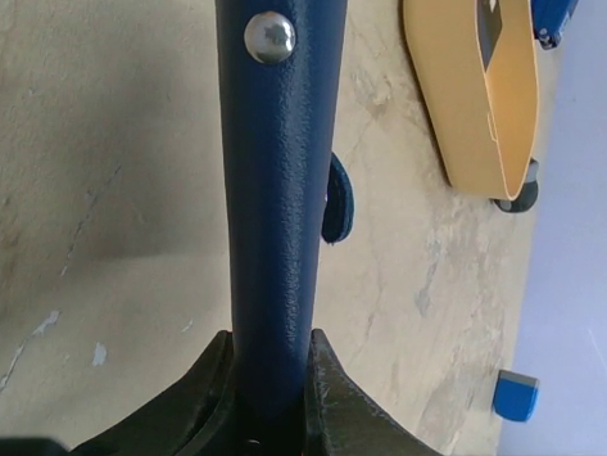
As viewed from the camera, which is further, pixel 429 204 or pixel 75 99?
pixel 429 204

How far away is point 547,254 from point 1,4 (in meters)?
0.683

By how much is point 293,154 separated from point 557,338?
2.265 ft

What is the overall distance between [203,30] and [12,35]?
0.066 meters

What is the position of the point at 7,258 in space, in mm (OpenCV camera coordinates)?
(-75, 8, 139)

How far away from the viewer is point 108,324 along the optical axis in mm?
168

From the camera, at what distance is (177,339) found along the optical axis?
193 mm

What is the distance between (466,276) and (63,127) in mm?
390

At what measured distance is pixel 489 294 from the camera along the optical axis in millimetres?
549

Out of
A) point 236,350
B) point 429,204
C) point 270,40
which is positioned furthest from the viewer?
point 429,204

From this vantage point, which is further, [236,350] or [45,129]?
[45,129]

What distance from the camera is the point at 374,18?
0.281 m

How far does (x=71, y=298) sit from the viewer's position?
156 millimetres

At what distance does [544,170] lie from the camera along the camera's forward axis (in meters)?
0.706

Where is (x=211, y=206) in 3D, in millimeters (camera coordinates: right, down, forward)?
(-33, -8, 199)

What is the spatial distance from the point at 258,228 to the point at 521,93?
389 mm

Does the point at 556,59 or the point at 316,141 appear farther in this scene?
the point at 556,59

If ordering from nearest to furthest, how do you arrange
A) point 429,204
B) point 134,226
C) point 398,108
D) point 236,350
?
point 236,350
point 134,226
point 398,108
point 429,204

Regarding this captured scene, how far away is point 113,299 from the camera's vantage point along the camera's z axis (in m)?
0.168

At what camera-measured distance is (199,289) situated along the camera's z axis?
0.199 metres

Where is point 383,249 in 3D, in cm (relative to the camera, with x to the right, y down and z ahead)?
(4.7, 1.3, 32.5)

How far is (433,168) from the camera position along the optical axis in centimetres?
37.5

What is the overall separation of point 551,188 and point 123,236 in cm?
65.0
